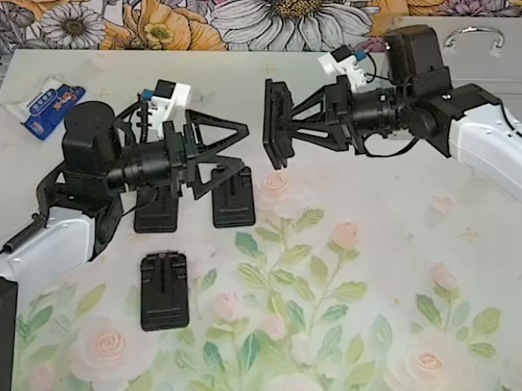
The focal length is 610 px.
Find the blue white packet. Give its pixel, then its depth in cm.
(46, 116), 112.3 cm
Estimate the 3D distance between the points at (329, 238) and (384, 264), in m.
0.095
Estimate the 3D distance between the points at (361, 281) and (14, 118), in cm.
67.5
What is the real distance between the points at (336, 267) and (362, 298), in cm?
6.0
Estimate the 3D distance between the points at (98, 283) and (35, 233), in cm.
37.3
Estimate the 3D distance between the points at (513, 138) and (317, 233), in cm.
45.3
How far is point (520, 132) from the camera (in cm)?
61.1
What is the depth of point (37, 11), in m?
1.194
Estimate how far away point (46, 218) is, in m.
0.632
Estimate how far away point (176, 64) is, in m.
1.252
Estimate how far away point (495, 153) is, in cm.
61.3
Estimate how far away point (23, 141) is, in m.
1.107
